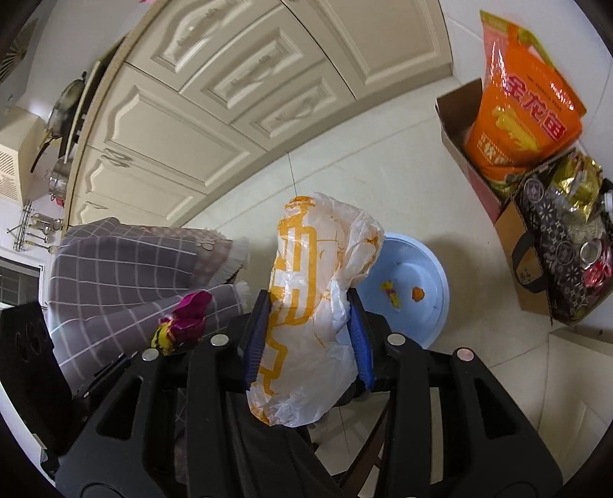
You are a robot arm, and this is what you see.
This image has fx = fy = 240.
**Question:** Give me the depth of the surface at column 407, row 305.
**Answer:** Approximately 58.9 cm.

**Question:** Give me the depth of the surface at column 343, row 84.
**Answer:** Approximately 65.8 cm.

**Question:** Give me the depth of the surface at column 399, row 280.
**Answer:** Approximately 62.0 cm.

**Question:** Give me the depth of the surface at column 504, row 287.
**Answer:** Approximately 46.5 cm.

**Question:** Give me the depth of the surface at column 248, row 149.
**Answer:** Approximately 88.1 cm.

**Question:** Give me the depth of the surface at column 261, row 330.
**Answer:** Approximately 9.6 cm.

